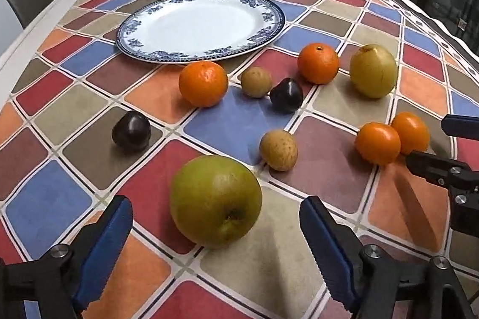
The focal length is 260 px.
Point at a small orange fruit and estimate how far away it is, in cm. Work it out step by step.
Location: (203, 80)
Opposite edges: (178, 84), (227, 84)
Size in pixels = 227 − 178 = 49 px
Real size ≈ 3.9 cm
Depth = focal length × real size ÷ size in pixels = 260 × 3.9 ÷ 49 = 20.7 cm
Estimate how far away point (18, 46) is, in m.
0.382
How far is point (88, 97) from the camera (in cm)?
24.4
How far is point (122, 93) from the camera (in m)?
0.242
